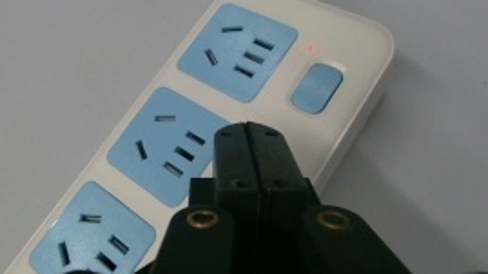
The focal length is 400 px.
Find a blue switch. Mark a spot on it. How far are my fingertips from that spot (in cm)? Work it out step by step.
Where the fingertips would meet: at (235, 148), depth: about 11.2 cm
Blue switch: at (316, 89), depth: about 12.9 cm
Forward = object depth - fingertip depth = 12.9 - 11.2 = 1.7 cm
Right of the fingertips: about 2.8 cm
Down from the fingertips: about -1.8 cm
Total distance = sqrt(forward^2 + right^2 + down^2) = sqrt(1.7^2 + 2.8^2 + (-1.8)^2) = 3.7 cm
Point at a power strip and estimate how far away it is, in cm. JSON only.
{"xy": [278, 64], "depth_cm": 13.6}
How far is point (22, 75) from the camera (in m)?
0.210
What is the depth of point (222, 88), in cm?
13.8
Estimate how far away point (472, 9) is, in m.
0.156
